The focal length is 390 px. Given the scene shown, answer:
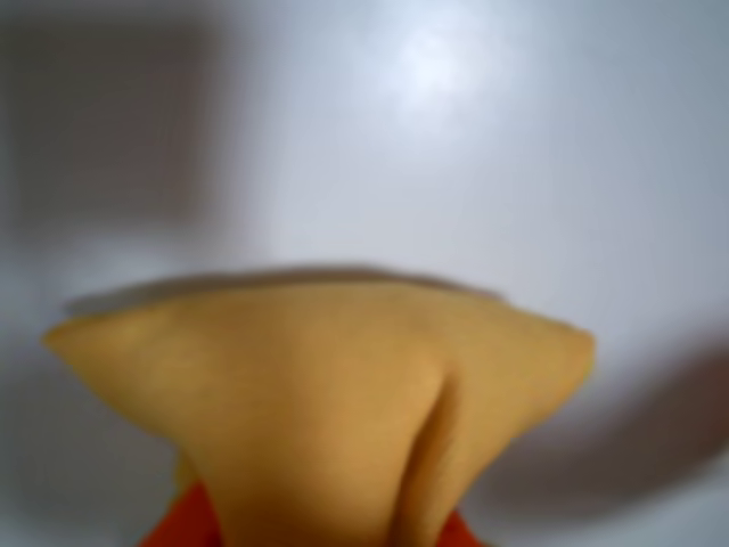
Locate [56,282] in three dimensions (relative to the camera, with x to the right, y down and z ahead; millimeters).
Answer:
(-77, 1, 99)

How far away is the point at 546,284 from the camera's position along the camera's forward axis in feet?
0.402

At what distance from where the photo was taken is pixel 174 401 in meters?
0.080

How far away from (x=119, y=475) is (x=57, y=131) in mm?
113

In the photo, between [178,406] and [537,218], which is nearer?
[178,406]

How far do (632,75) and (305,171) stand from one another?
0.278 ft

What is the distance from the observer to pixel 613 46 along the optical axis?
0.305ft

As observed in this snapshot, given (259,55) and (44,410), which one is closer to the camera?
(259,55)

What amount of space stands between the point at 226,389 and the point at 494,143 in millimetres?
84

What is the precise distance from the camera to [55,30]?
0.249 ft

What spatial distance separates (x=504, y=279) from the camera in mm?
119

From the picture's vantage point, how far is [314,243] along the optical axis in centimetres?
10.3

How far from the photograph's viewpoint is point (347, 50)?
0.084 meters

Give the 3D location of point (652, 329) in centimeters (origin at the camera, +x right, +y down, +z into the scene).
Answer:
(10.4, 1.8, 14.2)

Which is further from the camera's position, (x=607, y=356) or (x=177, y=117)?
(x=607, y=356)

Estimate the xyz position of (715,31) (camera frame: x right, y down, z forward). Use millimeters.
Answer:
(90, -63, 96)

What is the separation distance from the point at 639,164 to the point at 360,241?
3.18 inches

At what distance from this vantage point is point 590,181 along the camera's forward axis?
0.109 meters

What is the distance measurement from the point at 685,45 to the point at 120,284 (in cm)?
15.6

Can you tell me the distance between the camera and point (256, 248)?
3.99 inches
